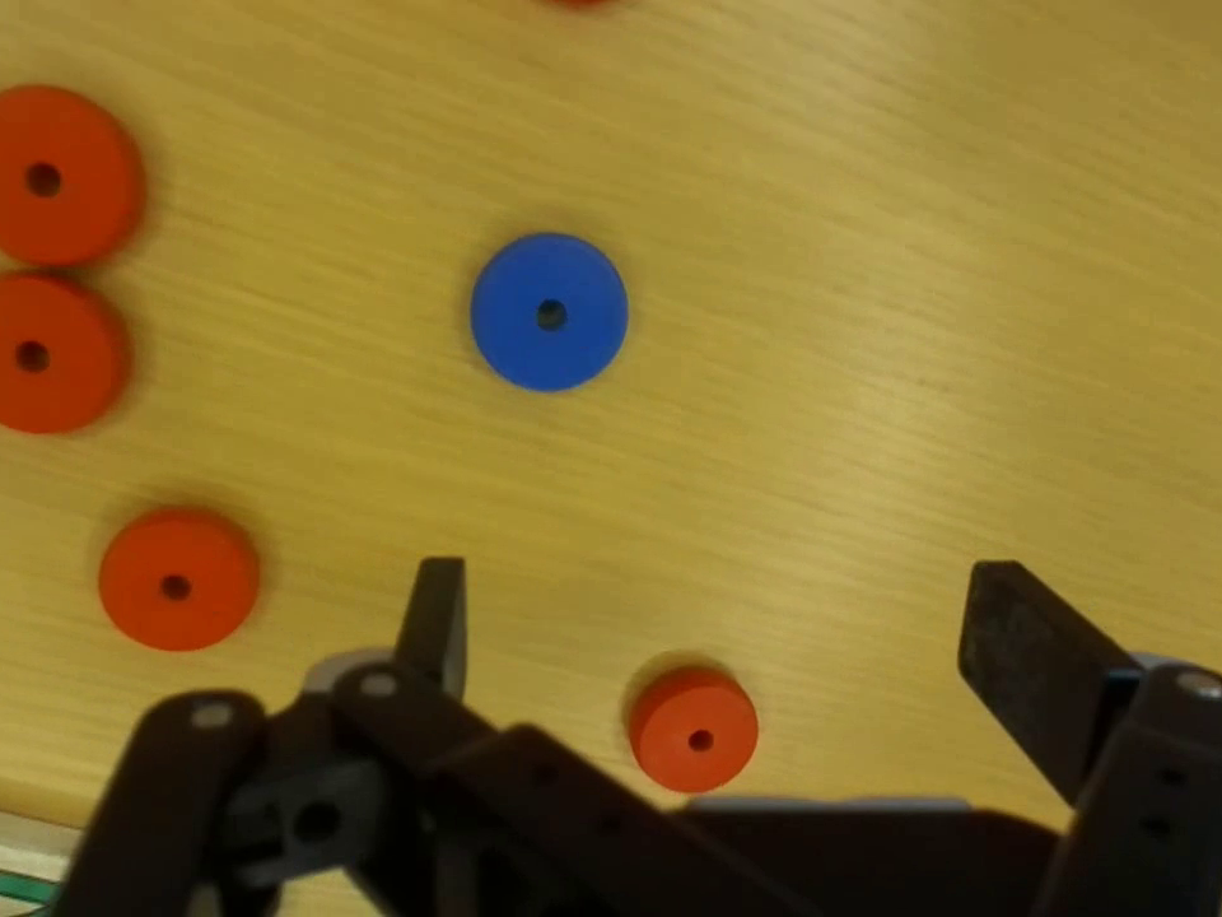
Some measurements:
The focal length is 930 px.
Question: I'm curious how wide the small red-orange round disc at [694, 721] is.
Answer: 3.6 centimetres

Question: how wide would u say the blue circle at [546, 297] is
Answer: 3.8 centimetres

